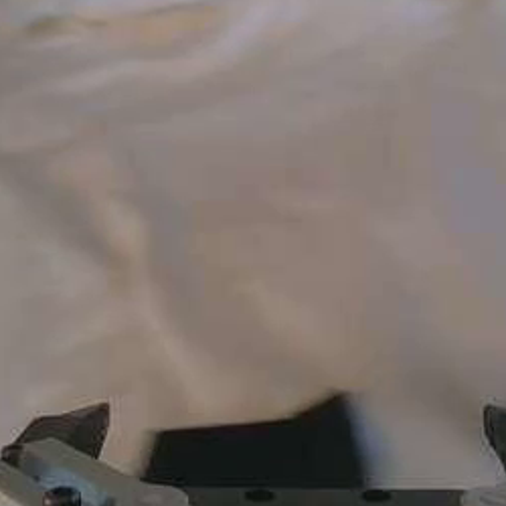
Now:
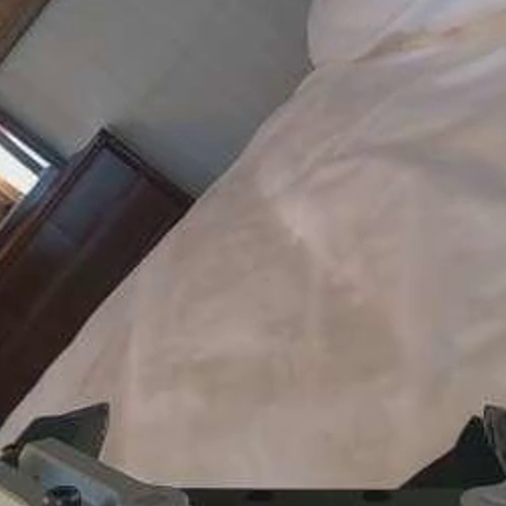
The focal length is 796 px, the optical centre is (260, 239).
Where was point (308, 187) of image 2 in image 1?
out of view
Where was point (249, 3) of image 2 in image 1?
out of view
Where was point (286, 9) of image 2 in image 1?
out of view
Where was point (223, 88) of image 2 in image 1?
out of view
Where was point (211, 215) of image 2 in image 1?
out of view
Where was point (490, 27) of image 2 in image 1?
[122, 29]
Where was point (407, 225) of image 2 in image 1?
[1, 256]
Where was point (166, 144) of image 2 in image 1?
out of view
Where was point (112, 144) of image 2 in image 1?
out of view
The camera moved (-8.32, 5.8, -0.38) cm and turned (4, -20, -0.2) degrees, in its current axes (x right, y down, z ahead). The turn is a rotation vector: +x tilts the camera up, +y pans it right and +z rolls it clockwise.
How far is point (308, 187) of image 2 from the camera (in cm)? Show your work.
In image 1: out of view, so can't triangulate
Depth by eye ≈ 77.8 cm
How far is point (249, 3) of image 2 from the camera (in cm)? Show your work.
In image 1: out of view, so can't triangulate
Depth by eye ≈ 335.3 cm
